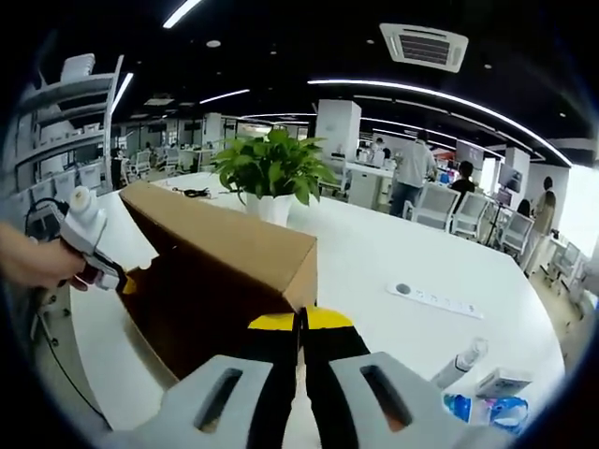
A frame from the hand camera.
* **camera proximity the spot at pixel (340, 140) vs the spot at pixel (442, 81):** The spot at pixel (442, 81)
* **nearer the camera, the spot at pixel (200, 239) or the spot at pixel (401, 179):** The spot at pixel (200, 239)
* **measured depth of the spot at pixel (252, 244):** 0.10 m
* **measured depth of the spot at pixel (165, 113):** 4.76 m
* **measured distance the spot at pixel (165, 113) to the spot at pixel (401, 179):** 7.11 m
